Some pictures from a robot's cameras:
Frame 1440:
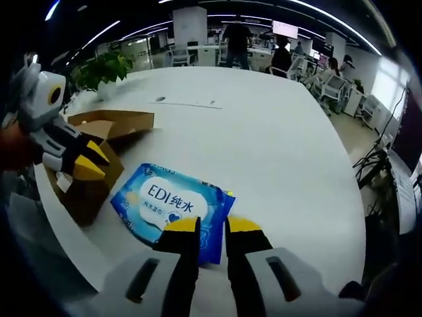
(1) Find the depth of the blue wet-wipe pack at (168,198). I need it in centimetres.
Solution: 18.7 centimeters
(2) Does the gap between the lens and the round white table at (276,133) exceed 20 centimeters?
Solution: yes
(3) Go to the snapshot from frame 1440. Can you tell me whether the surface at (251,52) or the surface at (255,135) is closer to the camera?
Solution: the surface at (255,135)
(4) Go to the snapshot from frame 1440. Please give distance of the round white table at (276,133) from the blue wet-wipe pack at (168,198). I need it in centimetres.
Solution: 30.9 centimeters
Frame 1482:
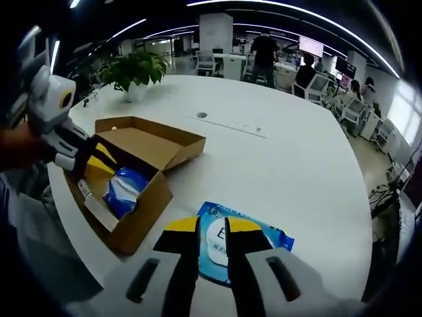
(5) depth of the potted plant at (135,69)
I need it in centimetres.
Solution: 50.6 centimeters
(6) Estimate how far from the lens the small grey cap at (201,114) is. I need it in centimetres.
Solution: 51.4 centimeters
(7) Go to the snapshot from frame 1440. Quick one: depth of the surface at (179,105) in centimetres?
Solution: 45.3 centimeters
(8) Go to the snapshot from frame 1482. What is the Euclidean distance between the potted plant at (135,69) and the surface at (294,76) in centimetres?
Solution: 276.8 centimeters
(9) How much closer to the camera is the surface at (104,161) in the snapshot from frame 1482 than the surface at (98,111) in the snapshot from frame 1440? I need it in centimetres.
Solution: 20.5 centimeters
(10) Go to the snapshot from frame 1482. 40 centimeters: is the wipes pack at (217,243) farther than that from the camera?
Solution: no
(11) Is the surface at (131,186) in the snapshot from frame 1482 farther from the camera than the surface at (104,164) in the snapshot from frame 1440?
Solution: yes
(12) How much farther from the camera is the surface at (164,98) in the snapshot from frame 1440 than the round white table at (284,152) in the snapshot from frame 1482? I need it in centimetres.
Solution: 12.2 centimeters
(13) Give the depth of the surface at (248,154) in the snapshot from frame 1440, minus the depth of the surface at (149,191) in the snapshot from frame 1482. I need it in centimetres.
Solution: 9.6 centimeters
